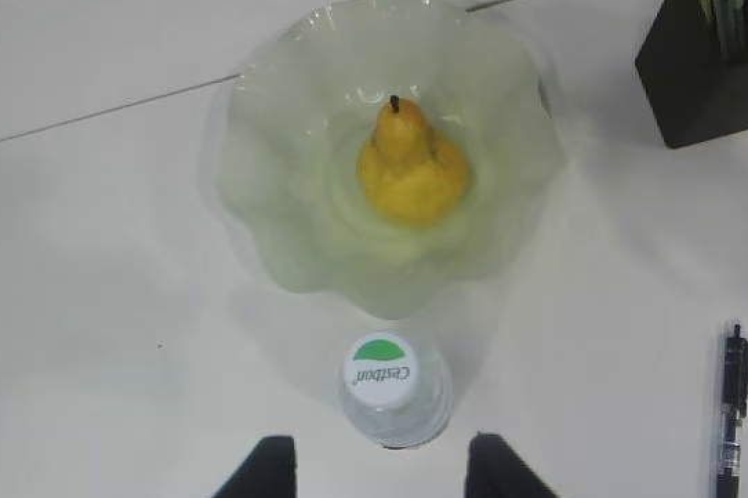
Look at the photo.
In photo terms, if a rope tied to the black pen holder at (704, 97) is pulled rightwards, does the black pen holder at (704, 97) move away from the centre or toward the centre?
Away from the centre.
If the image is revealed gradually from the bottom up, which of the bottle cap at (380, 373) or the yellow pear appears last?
The yellow pear.
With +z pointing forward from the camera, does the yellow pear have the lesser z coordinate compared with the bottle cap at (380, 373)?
No.
